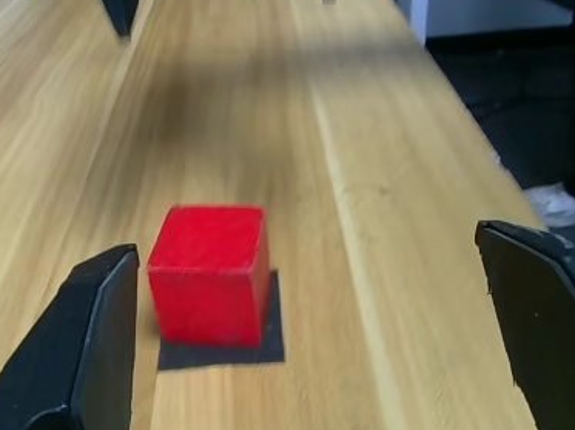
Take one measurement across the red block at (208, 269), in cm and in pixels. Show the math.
Real span ≈ 5.4 cm
Edges: (206, 342), (211, 205)
Apparent span = √((211 − 206)² + (342 − 205)²) = 137 px
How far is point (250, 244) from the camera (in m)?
0.222
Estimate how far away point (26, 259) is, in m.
0.292
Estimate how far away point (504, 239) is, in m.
0.107
